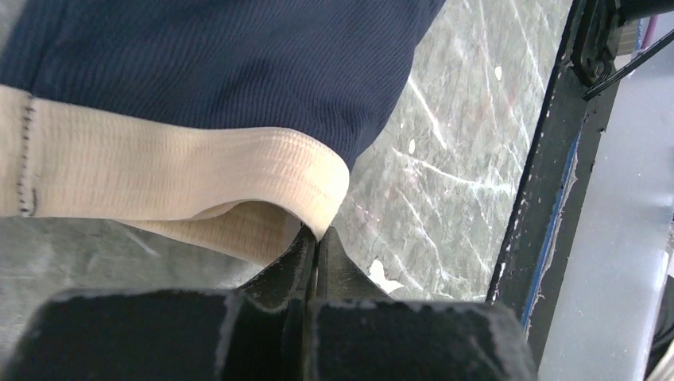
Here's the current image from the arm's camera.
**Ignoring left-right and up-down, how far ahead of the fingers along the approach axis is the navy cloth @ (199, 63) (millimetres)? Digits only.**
40

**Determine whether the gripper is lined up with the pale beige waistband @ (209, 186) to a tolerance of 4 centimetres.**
No

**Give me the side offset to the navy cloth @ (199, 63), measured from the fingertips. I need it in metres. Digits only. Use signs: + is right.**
-0.047

